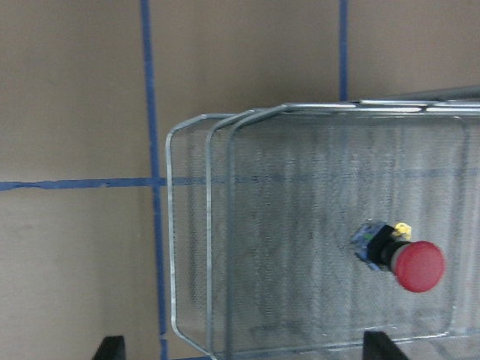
Query: Camera-to-red cap range?
Result: 11.2 in
Query: What would you say the width of the red cap is?
Result: 1.4 in
